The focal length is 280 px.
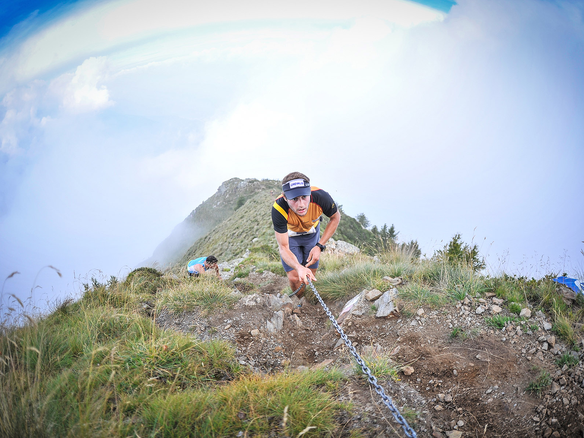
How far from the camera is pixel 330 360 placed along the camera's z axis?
3557 mm

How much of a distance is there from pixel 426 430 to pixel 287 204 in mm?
3500

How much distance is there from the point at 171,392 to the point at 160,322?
2597 mm

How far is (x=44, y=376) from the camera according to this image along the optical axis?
2.53 m

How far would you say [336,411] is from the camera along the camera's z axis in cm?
237

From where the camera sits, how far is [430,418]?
8.36ft

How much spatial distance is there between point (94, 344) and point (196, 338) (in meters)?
1.08

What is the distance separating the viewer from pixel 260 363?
3.68 meters

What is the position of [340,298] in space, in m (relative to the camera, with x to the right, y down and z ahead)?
(1.01, 1.67, 5.62)

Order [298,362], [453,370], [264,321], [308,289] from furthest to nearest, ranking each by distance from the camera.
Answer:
[308,289], [264,321], [298,362], [453,370]

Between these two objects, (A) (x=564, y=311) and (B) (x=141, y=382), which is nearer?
(B) (x=141, y=382)

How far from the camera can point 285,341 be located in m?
4.41

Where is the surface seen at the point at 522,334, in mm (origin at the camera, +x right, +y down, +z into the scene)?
(2872, 1455, 3360)

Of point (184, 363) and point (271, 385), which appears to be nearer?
point (271, 385)

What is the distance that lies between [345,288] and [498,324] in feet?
8.69

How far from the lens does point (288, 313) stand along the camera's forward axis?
513cm

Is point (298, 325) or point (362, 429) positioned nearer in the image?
point (362, 429)

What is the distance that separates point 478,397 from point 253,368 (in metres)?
2.45

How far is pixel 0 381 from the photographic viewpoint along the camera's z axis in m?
2.22

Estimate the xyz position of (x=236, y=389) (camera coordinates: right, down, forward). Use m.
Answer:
(-0.47, 1.46, 2.33)

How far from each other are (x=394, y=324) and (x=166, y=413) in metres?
3.30

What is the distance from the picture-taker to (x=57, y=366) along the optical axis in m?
2.79

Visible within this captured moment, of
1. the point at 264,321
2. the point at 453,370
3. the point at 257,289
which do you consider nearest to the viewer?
the point at 453,370
